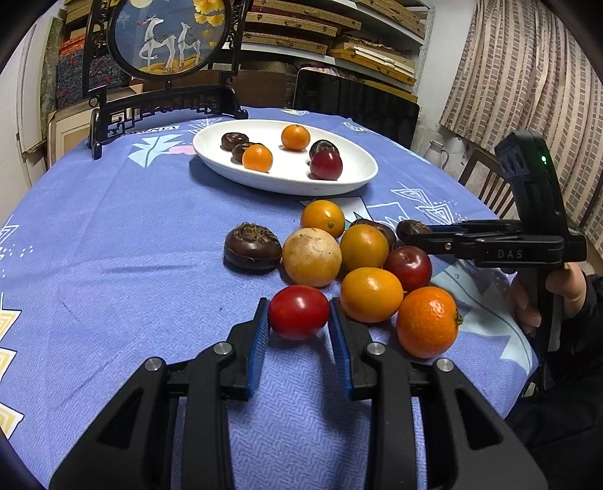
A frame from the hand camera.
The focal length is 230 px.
Does the camera see the spot at (392, 165) from a shorter distance than the spot at (461, 124)? (yes/no) Answer: yes
From the camera's point of view, how much farther is the spot at (176, 87) than the spot at (144, 305) (centimeters)? Tell me briefly. Answer: Something like 26.2 centimeters.
What's the range from the camera to the spot at (448, 216) (centimeters)? Tell me briefly. Answer: 29.9 centimeters or so.
Tell me the distance from the camera to the spot at (167, 95). (in centimeters) Tell me briefly. Answer: Its depth is about 37.7 centimeters.
Under 20 centimeters from the camera, the spot at (377, 198)? (yes/no) Answer: no
